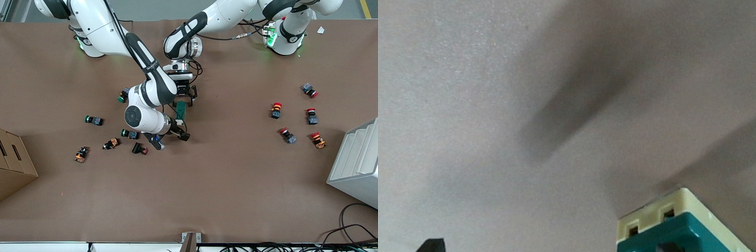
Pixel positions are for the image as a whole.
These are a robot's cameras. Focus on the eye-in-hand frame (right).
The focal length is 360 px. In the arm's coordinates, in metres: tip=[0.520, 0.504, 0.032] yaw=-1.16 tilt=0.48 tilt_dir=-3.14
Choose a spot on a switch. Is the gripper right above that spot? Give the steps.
Switch: at (705, 246)
Going straight down, the gripper lands at: (568, 190)
Error right in the image ≈ 0.067 m
Error up in the image ≈ 0.003 m
Image right, in the arm's axes = (cos(yaw), sin(yaw)) = (cos(-1.16), sin(-1.16)) = (0.399, -0.917)
Image up, in the arm's axes = (-sin(yaw), cos(yaw)) = (0.917, 0.399)
Move = error right × image right + error up × image up = 0.067 × (0.399, -0.917) + 0.003 × (0.917, 0.399) = (0.029, -0.060) m
New position = tip + move = (0.520, 0.504) + (0.029, -0.060) = (0.549, 0.444) m
Length of the move = √(0.029² + (-0.060)²) = 0.067 m
Lined up (within 0.02 m)? 0.067 ≥ 0.02, so no
